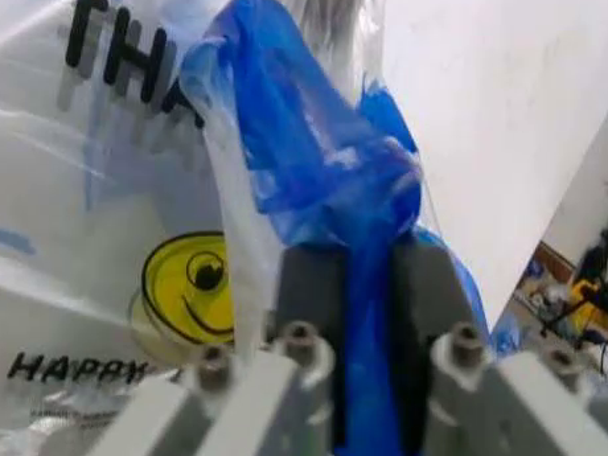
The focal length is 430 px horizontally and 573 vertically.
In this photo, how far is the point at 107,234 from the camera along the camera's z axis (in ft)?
0.777

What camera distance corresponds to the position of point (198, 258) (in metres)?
0.258

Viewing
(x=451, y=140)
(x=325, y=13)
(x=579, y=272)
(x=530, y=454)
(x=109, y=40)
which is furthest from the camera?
(x=579, y=272)

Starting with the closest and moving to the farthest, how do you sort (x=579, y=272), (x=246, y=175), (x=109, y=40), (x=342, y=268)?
(x=342, y=268), (x=246, y=175), (x=109, y=40), (x=579, y=272)

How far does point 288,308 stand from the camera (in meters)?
0.098

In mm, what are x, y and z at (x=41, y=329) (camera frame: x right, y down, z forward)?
(-141, 41, 234)

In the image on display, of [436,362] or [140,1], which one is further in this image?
[140,1]

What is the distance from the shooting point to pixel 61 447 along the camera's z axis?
9.94 inches

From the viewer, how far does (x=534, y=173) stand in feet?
1.708

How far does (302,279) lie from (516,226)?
0.521m

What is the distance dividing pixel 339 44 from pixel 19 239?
19.7 cm

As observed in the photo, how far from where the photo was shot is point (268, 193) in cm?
12.7

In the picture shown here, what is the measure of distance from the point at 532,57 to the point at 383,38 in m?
0.203

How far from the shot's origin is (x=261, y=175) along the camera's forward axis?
13.0cm

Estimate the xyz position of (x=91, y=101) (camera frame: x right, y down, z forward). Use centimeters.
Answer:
(-10.6, -4.8, 21.9)

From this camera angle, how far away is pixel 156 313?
257 mm

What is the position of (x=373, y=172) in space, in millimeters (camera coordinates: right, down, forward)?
(19, -11, 117)

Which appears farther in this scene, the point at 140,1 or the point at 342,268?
the point at 140,1

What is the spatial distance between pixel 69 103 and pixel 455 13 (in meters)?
0.299

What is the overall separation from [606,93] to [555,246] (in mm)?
3231

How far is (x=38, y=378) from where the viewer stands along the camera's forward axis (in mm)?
239

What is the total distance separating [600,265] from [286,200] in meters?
3.797

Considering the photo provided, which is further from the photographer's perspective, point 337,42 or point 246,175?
point 337,42
